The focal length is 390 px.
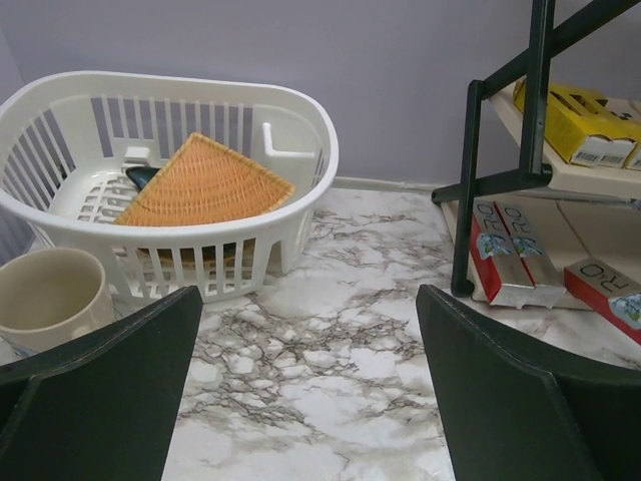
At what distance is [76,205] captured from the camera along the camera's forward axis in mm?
579

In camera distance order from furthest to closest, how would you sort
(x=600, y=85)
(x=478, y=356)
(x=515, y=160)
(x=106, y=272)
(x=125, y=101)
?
1. (x=515, y=160)
2. (x=600, y=85)
3. (x=125, y=101)
4. (x=106, y=272)
5. (x=478, y=356)

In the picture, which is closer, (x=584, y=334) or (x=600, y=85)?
(x=584, y=334)

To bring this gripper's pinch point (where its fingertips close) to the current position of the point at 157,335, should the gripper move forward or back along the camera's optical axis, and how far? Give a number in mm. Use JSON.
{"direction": "back", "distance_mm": 37}

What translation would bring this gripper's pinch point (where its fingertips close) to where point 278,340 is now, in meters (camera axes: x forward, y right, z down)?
(0.336, -0.048, 0.099)

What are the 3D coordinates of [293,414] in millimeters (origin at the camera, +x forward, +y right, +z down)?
(425, -32, 184)

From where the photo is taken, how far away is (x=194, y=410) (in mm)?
413

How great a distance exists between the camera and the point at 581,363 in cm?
7.6

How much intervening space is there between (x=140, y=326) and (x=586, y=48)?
0.759 m

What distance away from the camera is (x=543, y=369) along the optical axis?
7.1 centimetres

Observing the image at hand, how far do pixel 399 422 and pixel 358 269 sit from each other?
0.224 metres

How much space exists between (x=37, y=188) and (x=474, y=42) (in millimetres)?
659

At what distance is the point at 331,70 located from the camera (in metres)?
0.607

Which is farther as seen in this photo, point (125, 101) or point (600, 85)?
point (600, 85)

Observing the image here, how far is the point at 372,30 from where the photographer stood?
1.868 feet

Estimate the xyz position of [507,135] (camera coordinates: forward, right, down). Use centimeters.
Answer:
(71.1, 33.6, -20.0)

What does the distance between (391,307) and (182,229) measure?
1.003 feet

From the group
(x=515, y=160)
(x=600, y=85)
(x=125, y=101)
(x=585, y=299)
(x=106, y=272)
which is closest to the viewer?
(x=106, y=272)

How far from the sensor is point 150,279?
0.445 metres

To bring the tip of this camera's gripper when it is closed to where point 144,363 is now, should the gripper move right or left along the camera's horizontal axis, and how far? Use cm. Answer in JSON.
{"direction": "left", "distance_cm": 4.1}

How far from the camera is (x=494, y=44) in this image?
1.955 feet

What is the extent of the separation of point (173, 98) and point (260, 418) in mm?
469

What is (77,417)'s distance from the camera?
7.6 cm

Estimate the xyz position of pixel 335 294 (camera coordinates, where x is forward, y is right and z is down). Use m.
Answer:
(0.548, 0.017, 0.068)

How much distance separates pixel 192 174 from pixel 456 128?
45.7cm

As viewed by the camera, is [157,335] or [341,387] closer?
[157,335]

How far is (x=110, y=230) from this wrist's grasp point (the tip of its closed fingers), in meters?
0.281
